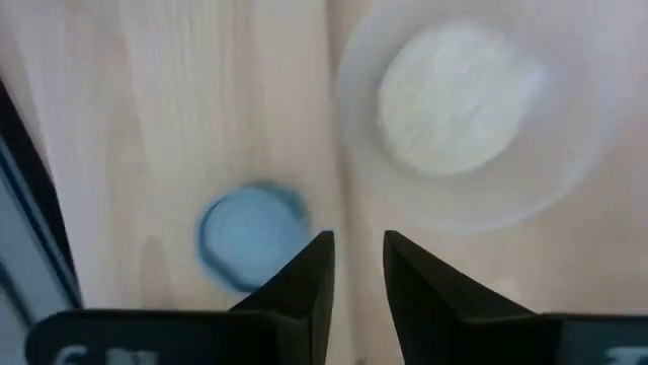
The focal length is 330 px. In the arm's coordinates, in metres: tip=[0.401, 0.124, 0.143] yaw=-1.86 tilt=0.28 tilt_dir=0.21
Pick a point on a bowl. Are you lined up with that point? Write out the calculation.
Bowl: pixel (473, 202)
Where the gripper would land: (366, 192)
Error right in the image ≈ 0.077 m
Error up in the image ≈ -0.006 m
Image right, in the arm's axes = (cos(yaw), sin(yaw)) = (cos(-1.86), sin(-1.86)) = (-0.285, -0.958)
Image up, in the arm's axes = (-sin(yaw), cos(yaw)) = (0.958, -0.285)
Move = error right × image right + error up × image up = 0.077 × (-0.285, -0.958) + (-0.006) × (0.958, -0.285) = (-0.028, -0.072) m
New position = tip + move = (0.401, 0.124) + (-0.028, -0.072) = (0.373, 0.052) m
Length of the move = √((-0.028)² + (-0.072)²) = 0.077 m
Lined up (within 0.02 m)? 0.077 ≥ 0.02, so no
